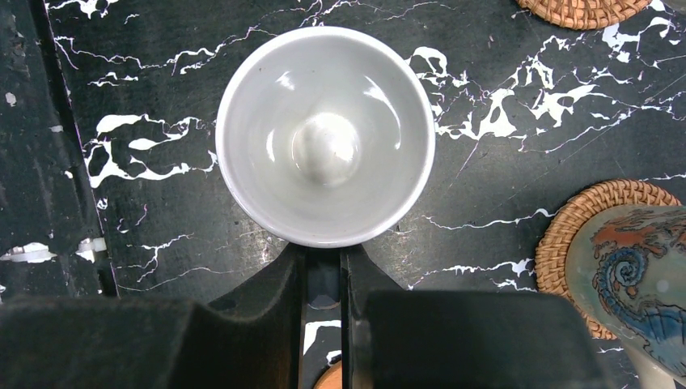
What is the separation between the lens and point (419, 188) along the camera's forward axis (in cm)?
11.0

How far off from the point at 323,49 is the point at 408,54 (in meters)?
0.10

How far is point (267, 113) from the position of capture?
12.2 cm

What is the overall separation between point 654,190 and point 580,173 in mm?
43

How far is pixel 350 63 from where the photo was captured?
0.12 metres

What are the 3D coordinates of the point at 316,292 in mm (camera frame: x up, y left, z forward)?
(-33, 10, 125)

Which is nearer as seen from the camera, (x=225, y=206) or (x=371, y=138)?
(x=371, y=138)

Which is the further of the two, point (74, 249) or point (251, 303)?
point (74, 249)

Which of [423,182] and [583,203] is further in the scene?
[583,203]

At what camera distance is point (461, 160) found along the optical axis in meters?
0.21

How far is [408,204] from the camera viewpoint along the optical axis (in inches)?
4.33

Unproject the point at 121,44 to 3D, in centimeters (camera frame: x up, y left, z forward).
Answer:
(8.5, 12.4, 19.4)

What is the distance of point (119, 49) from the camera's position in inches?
7.63

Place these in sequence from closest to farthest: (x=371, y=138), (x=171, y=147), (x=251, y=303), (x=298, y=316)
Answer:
(x=251, y=303) → (x=298, y=316) → (x=371, y=138) → (x=171, y=147)

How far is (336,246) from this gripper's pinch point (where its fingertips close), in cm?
3.6

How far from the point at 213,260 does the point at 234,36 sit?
129 mm

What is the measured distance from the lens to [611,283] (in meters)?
0.17

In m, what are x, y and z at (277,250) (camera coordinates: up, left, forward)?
(-0.031, 0.039, 0.209)

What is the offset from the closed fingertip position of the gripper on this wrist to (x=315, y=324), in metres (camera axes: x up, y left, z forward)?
(-0.060, 0.010, 0.066)

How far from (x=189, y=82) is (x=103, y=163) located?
6.9 cm

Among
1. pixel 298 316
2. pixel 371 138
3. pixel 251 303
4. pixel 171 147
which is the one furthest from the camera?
pixel 171 147

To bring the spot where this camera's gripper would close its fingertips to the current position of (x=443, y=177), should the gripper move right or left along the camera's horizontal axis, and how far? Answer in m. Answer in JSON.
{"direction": "right", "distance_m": 0.067}

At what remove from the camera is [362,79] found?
0.12 meters

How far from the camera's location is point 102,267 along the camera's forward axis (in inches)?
8.24

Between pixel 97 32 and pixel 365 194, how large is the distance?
0.596 ft

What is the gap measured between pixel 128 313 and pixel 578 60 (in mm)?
248

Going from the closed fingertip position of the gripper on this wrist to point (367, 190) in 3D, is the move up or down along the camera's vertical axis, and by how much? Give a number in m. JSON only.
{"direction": "up", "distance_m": 0.021}
